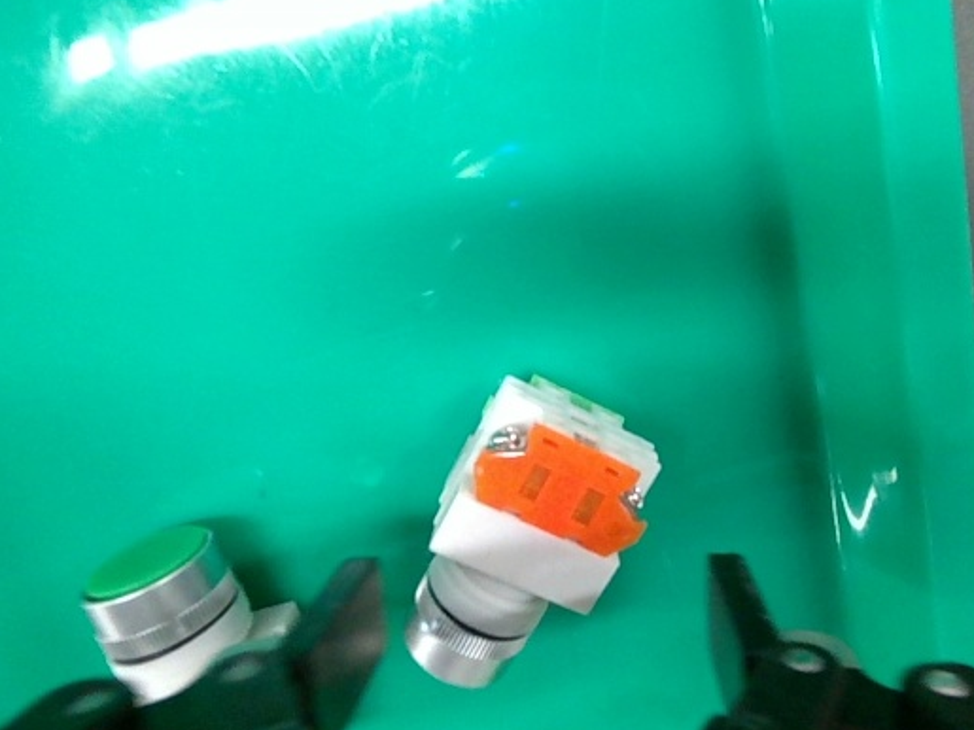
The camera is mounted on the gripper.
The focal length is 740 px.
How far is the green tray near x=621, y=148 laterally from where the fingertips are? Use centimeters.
Right 1.6 cm
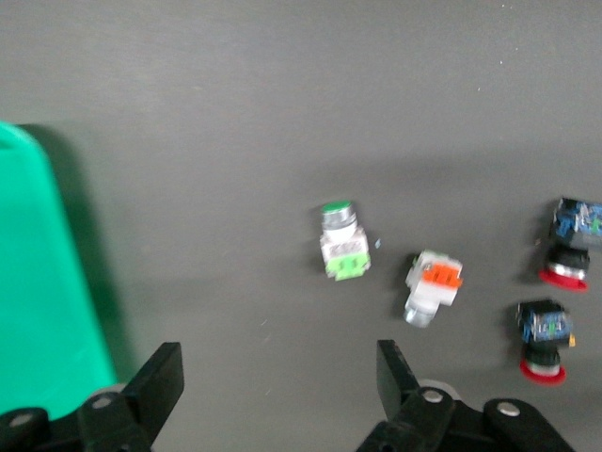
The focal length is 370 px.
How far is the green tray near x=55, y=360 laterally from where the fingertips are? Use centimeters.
Left 24.8 cm
